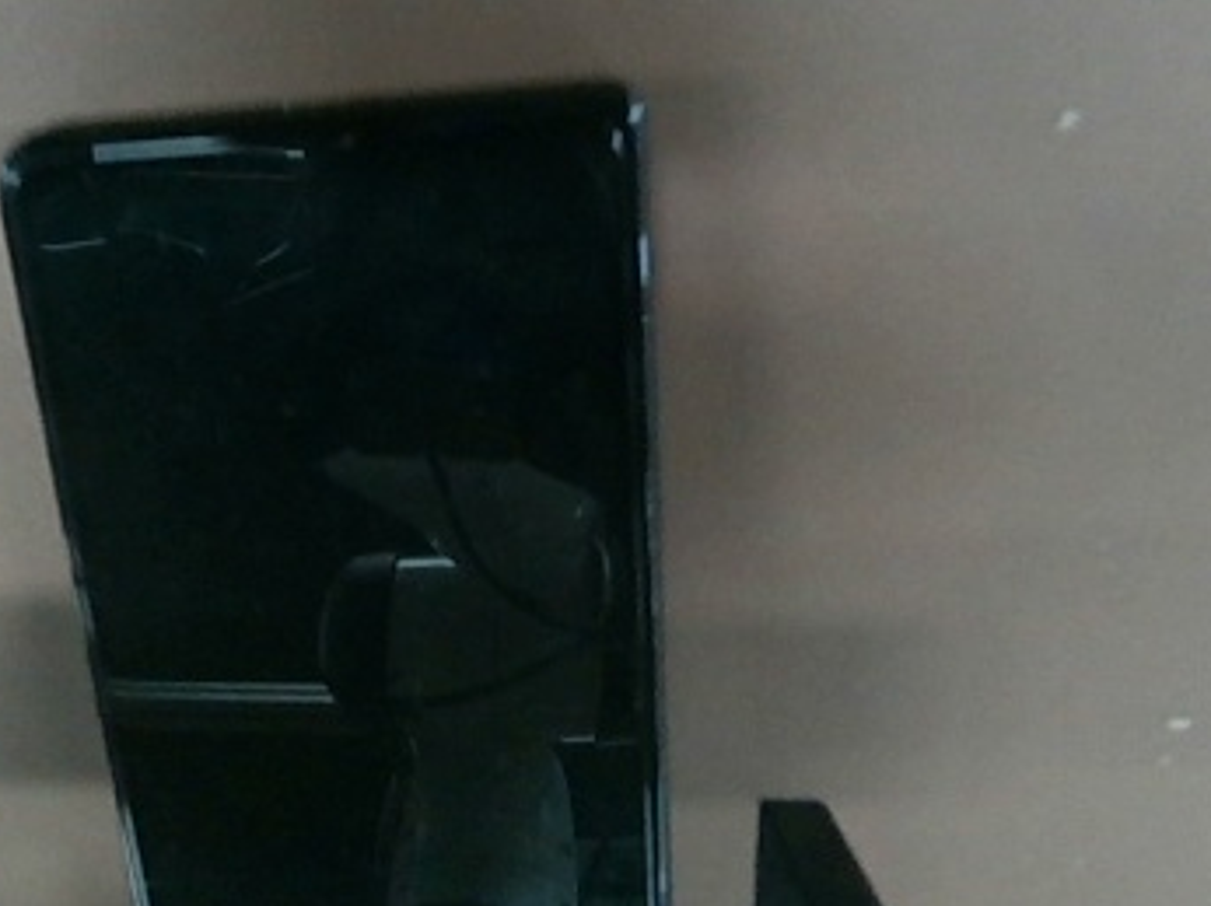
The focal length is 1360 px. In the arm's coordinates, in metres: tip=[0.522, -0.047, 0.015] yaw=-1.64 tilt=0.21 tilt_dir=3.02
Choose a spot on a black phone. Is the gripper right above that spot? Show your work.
Black phone: at (337, 334)
Spot straight below the gripper: (373, 810)
Gap right in the image ≈ -0.002 m
Gap up in the image ≈ 0.061 m
Image right, in the arm's axes = (cos(yaw), sin(yaw)) = (cos(-1.64), sin(-1.64)) = (-0.069, -0.998)
Image up, in the arm's axes = (-sin(yaw), cos(yaw)) = (0.998, -0.069)
Move = gap right × image right + gap up × image up = -0.002 × (-0.069, -0.998) + 0.061 × (0.998, -0.069) = (0.061, -0.002) m
Target = tip + move = (0.522, -0.047) + (0.061, -0.002) = (0.583, -0.049) m
Distance to move = √(0.061² + (-0.002)²) = 0.061 m
Lined up (within 0.02 m)? 0.061 ≥ 0.02, so no
